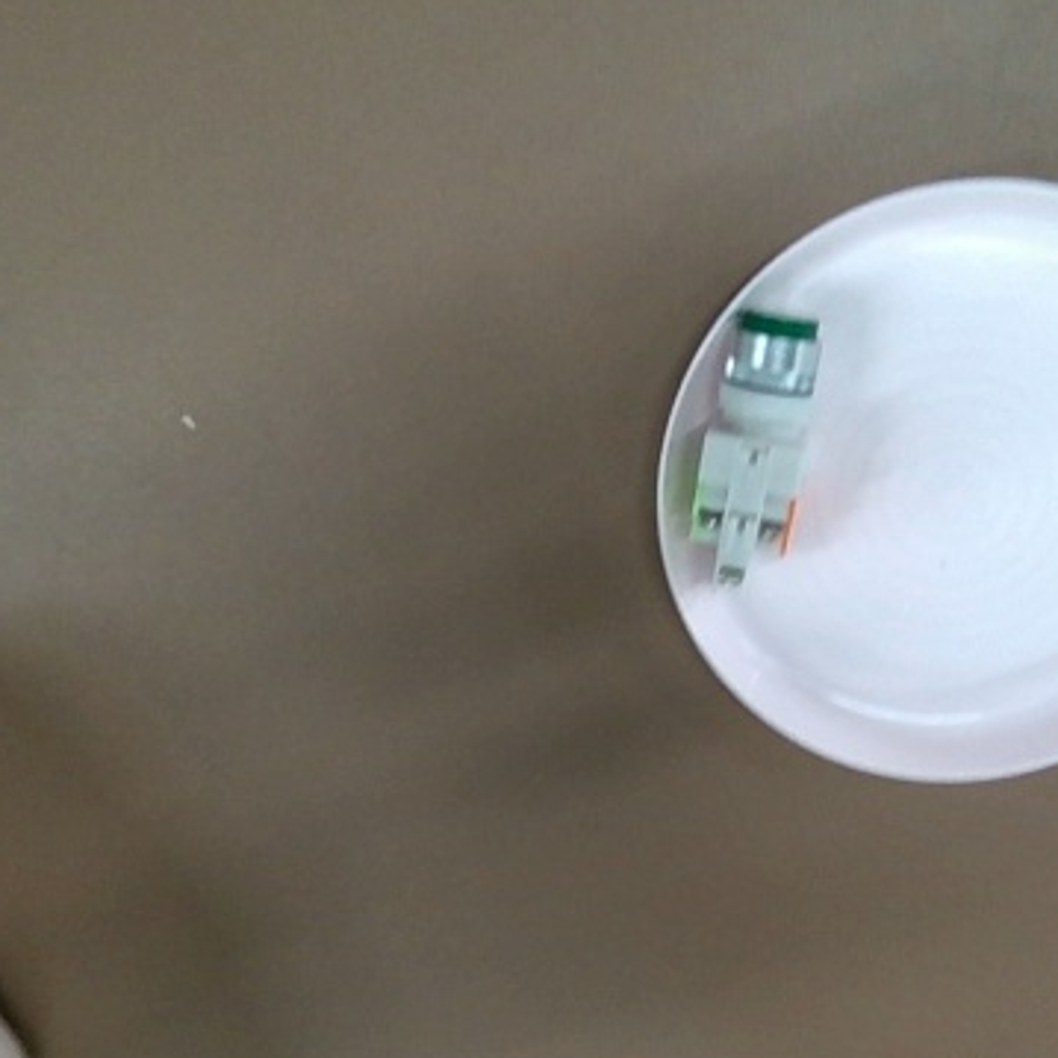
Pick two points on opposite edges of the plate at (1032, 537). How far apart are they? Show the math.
Physical size ~ 18.6 cm
Edges: (969, 181), (969, 779)
Size in the image = 779 - 181 = 598 px
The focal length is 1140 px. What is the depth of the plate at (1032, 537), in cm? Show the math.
Depth = focal length * physical size / size in the image = 1140 * 18.6 / 598 = 35.5 cm
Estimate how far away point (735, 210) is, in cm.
33.4
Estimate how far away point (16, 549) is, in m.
0.40
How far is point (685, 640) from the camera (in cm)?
39.1
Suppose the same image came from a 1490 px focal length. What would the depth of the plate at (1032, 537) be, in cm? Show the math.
Depth = focal length * physical size / size in the image = 1490 * 18.6 / 598 = 46.3 cm
